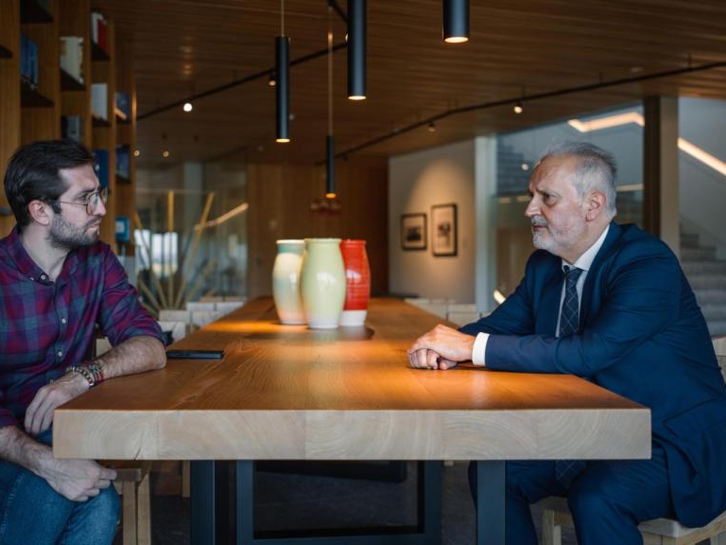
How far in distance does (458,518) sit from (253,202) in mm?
12489

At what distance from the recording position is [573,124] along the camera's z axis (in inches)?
424

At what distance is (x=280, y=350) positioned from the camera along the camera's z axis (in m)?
2.09

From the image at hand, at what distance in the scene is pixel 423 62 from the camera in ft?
24.3

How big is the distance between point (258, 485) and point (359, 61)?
2.24 metres

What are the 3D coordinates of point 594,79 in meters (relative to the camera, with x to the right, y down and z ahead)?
(2.29, -1.91, 8.34)

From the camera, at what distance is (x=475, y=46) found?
6902 mm

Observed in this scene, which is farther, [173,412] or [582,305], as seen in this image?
[582,305]

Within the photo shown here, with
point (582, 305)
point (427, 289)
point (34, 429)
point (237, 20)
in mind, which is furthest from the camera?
point (427, 289)

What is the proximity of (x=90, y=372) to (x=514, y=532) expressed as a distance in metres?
1.05

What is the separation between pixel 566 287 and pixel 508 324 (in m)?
0.28

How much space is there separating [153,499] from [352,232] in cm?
1301

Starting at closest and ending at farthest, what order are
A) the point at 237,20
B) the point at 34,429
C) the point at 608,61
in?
1. the point at 34,429
2. the point at 237,20
3. the point at 608,61

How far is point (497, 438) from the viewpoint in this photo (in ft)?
4.06

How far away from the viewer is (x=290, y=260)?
2.80 metres

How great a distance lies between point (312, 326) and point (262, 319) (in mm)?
525

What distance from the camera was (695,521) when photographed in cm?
184

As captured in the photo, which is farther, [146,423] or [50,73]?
[50,73]

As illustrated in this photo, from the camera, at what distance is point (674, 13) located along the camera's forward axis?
20.2 ft

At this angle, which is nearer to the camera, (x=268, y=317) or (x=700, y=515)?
(x=700, y=515)

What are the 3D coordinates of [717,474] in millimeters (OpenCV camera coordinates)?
(778, 445, 1867)

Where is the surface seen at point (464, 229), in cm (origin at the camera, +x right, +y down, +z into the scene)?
(152, -65, 1253)

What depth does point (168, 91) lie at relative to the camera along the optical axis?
27.8 feet
